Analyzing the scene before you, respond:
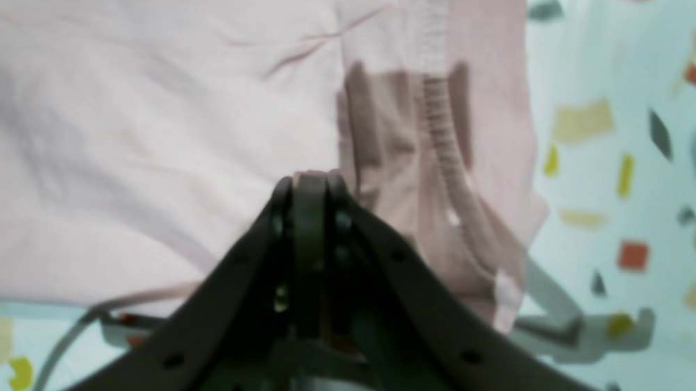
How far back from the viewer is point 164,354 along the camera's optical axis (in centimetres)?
5.6

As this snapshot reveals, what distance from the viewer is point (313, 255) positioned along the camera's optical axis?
0.092m

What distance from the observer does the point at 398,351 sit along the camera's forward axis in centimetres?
7.0

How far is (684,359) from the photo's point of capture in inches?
5.84

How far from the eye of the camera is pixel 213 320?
0.063 meters

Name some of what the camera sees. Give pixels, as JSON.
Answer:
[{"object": "stitched hem", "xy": [438, 122]}]

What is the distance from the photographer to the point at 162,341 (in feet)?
0.192

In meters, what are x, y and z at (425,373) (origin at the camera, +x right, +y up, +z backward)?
(0.012, -0.028, -0.060)

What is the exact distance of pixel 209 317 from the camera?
0.064 meters

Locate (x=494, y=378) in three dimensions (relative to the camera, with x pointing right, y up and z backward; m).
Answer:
(0.020, -0.026, -0.053)

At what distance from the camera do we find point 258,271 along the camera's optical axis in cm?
7.8

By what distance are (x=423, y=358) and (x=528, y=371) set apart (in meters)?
0.015
